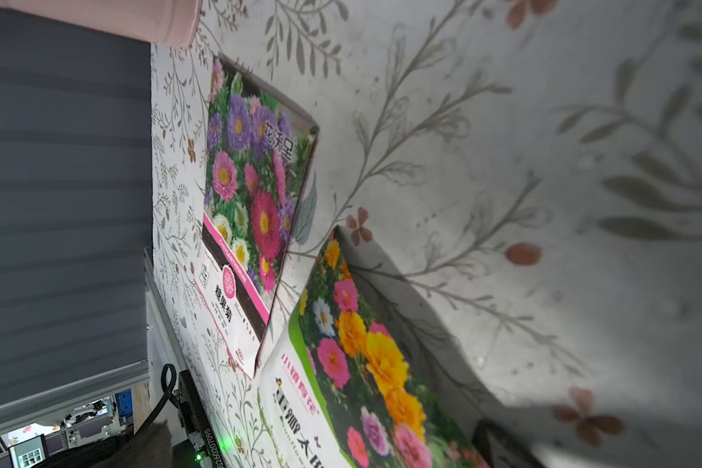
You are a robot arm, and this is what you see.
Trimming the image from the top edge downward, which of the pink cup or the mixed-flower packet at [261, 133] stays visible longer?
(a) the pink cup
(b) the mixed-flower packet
(b)
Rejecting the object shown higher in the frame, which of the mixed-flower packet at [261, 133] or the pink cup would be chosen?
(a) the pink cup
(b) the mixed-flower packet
(b)
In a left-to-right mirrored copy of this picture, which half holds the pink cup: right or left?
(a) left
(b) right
(b)
